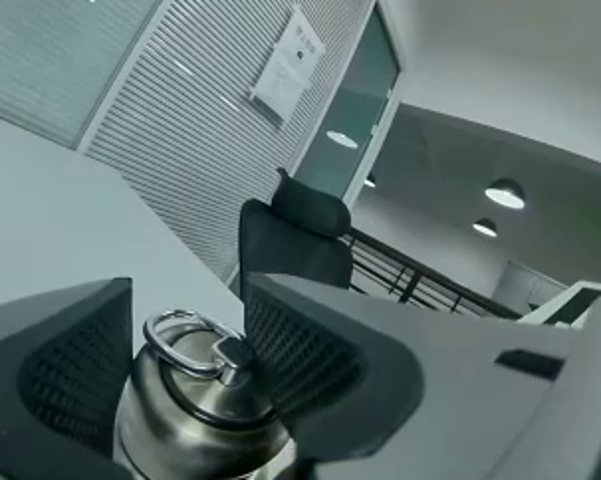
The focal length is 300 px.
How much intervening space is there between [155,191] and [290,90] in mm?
760

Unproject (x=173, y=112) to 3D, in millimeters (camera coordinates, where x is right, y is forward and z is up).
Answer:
(-408, 868, 416)

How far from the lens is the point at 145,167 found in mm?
896

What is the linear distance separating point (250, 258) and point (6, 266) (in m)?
0.633

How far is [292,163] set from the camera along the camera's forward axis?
1.583 meters

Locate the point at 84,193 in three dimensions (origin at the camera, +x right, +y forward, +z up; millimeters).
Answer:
(-394, 458, 65)

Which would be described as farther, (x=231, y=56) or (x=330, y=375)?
(x=231, y=56)

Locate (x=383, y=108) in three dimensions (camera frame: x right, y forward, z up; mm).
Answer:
(714, 2331, 994)

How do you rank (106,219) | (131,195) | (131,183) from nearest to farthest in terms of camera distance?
(106,219), (131,195), (131,183)

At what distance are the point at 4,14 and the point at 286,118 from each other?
118.8 cm

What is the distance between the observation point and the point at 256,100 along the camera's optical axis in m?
1.144

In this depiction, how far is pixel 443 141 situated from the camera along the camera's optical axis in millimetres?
3822

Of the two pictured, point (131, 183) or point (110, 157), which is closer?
point (110, 157)

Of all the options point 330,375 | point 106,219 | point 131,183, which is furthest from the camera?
point 131,183

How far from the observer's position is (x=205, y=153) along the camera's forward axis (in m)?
1.078

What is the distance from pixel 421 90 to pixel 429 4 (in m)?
0.817

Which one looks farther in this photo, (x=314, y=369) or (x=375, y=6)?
(x=375, y=6)

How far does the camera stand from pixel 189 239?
1253mm

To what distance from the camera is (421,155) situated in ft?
13.101

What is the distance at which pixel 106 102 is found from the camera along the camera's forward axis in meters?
0.651

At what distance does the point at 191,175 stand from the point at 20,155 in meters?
0.716

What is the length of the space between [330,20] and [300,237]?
3.706ft

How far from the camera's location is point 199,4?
2.362 feet
